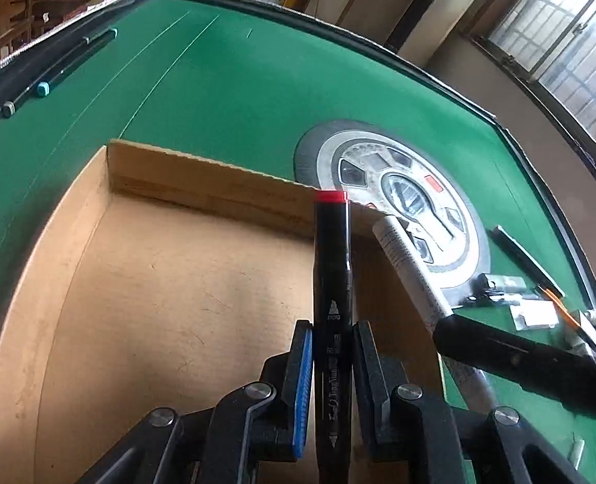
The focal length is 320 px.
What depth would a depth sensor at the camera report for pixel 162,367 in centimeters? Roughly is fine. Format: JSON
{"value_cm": 13}
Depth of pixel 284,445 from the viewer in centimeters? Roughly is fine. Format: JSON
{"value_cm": 6}
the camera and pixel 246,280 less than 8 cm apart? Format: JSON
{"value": false}
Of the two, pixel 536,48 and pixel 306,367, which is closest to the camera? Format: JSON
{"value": "pixel 306,367"}
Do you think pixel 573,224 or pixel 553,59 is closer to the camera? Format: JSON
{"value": "pixel 573,224"}
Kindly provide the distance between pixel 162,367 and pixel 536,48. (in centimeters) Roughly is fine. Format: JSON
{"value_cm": 225}
